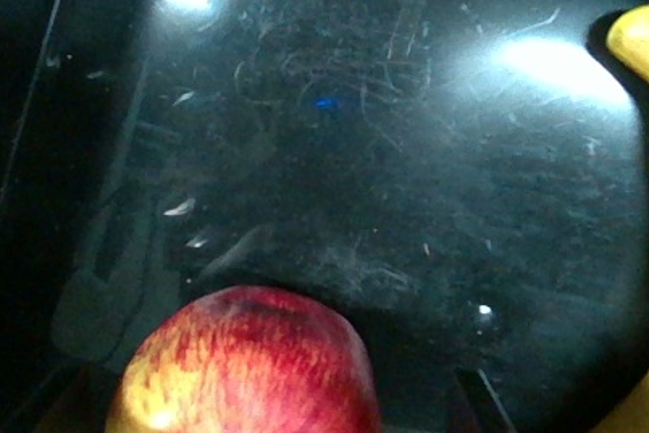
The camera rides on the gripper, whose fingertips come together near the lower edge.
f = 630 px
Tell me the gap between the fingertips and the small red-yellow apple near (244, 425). 4.0 centimeters
